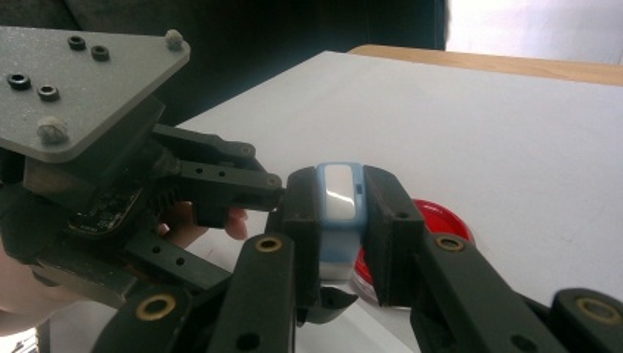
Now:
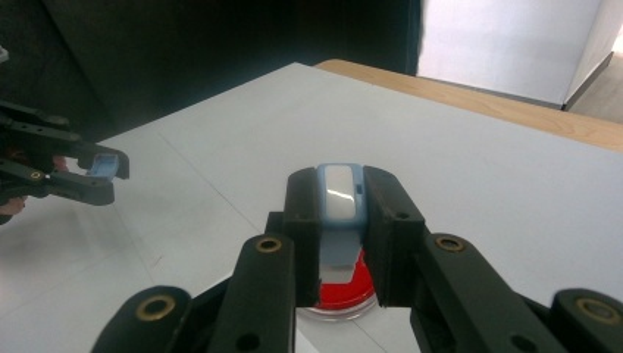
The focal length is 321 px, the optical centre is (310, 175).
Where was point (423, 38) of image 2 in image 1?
[449, 23]
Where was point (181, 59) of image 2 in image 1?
[208, 65]
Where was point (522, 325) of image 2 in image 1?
on the gripper
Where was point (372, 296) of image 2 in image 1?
hidden
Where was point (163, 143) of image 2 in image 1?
hidden
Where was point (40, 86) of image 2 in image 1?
hidden
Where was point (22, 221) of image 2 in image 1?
hidden
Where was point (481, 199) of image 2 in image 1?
[567, 164]
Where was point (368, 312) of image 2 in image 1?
hidden
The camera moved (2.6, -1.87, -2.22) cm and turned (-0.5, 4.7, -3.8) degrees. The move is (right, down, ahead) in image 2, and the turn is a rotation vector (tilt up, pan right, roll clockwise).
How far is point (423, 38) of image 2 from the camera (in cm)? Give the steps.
In image 1: (449, 23)
Lens distortion: small
With the camera's turn undone = (449, 23) rotated by (0.5, -4.7, 3.8) degrees = (429, 33)
Disparity in x = 429 - 423 = 6 px, too small to triangulate
Depth: about 163.4 cm
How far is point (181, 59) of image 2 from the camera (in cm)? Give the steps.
In image 1: (208, 65)
Lens distortion: small
With the camera's turn undone = (208, 65) rotated by (0.5, -4.7, 3.8) degrees = (186, 51)
Disparity in y = 51 - 59 = -8 px, too small to triangulate
Depth: about 108.1 cm
